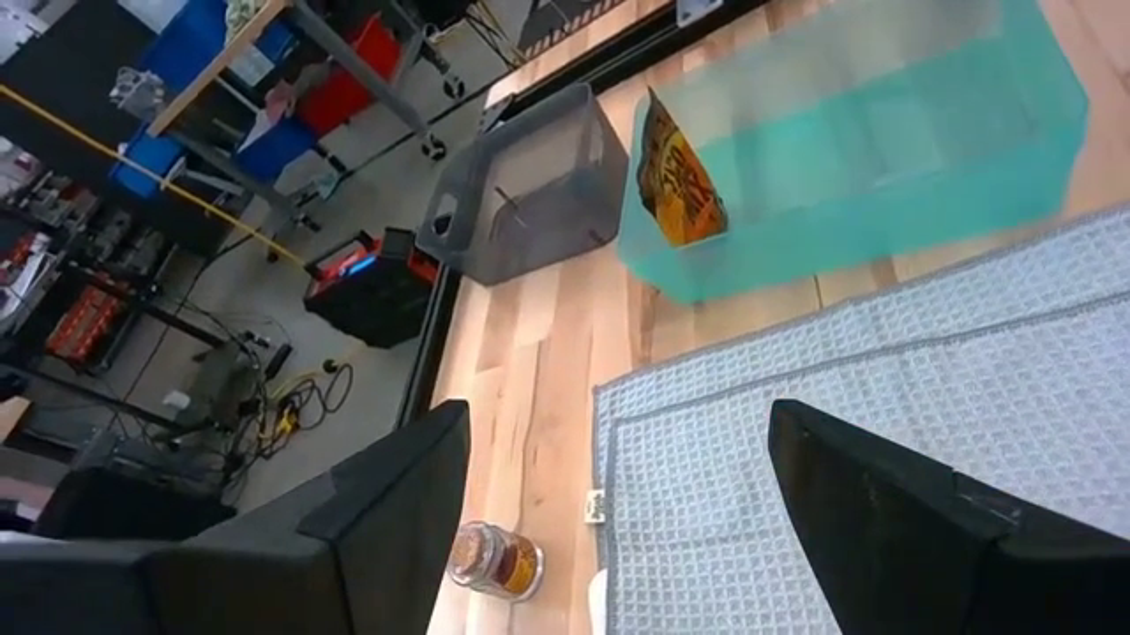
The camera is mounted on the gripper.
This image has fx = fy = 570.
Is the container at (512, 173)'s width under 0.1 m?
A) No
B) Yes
A) No
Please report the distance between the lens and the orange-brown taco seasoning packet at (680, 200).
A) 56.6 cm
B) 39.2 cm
B) 39.2 cm
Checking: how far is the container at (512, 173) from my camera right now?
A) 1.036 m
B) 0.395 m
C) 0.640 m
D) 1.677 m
C) 0.640 m
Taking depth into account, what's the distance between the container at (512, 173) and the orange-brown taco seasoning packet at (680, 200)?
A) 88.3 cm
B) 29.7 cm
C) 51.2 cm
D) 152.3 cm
B) 29.7 cm
